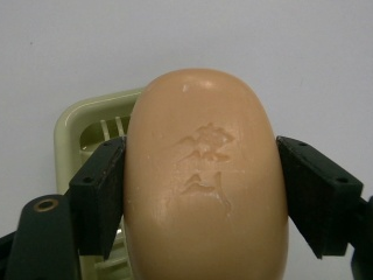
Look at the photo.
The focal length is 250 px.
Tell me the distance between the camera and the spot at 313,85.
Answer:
193 millimeters
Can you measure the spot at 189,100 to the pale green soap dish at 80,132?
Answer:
81 millimeters
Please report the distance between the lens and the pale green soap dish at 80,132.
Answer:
140 millimeters
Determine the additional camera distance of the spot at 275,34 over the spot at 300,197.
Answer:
131 millimeters
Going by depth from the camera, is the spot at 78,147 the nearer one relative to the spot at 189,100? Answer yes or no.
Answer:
no
